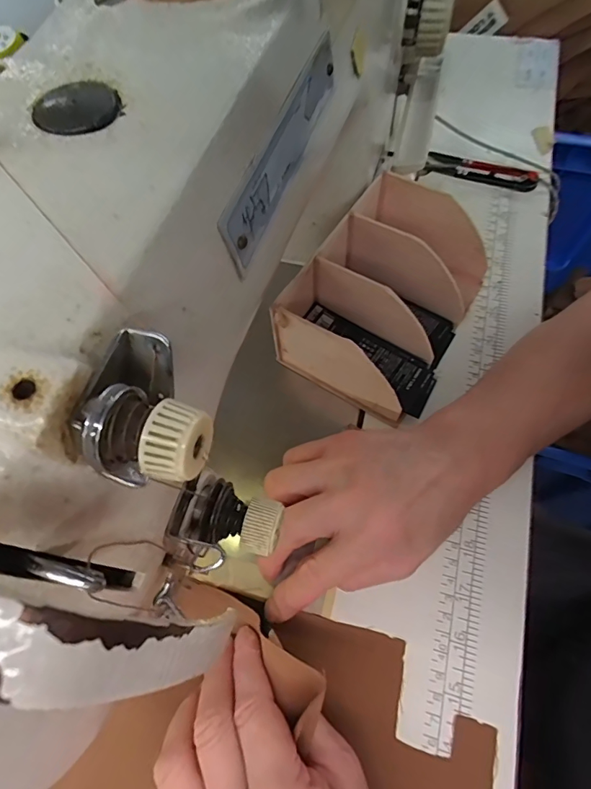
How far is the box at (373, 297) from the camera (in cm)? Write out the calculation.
Edge pixels: (428, 188), (330, 393)
Real size ≈ 16.2 cm
Apparent size = √((428 - 330)² + (393 - 188)²) = 227 px
Focal length ≈ 440 px
Distance = focal length × real size / apparent size = 440 × 16.2 / 227 = 31.4 cm
